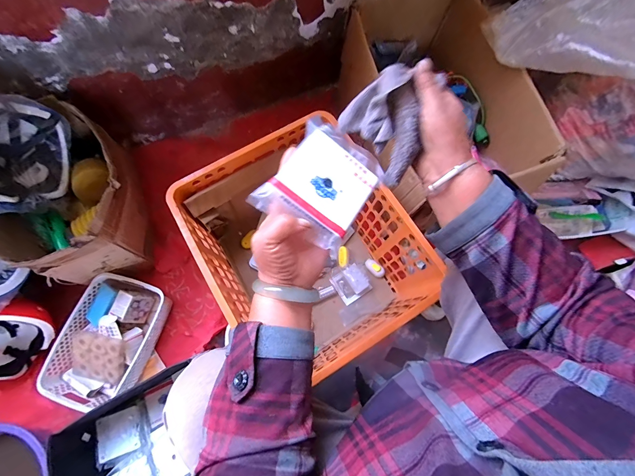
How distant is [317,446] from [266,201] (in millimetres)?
312

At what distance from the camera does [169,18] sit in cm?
62.7

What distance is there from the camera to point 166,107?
827 millimetres

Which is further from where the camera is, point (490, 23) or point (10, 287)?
point (490, 23)

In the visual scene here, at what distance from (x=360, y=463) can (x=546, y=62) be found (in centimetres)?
79.5

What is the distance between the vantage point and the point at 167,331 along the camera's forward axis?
2.553 ft

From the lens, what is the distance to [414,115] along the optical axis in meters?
0.304

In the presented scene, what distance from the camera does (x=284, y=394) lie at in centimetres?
26.9

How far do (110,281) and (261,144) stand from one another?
0.522 meters

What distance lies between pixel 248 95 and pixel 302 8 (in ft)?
0.957

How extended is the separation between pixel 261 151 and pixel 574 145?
30.77 inches

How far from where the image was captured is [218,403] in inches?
10.74

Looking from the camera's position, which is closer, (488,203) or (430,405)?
(430,405)

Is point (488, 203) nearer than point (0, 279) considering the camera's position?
Yes

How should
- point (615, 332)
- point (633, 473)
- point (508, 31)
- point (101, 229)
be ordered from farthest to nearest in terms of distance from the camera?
point (508, 31) → point (101, 229) → point (615, 332) → point (633, 473)

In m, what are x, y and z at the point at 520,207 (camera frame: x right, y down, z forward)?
(0.209, -0.032, 0.303)

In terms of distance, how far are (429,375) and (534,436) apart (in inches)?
4.71

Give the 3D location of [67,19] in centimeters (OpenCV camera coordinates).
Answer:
(-48.9, -42.6, 55.6)

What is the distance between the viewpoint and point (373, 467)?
230 mm

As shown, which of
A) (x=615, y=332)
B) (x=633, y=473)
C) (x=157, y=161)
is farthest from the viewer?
(x=157, y=161)

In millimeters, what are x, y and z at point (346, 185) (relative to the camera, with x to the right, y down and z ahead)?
(30, -56, 312)

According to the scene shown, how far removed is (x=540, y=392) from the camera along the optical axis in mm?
222

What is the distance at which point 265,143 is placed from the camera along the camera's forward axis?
626mm
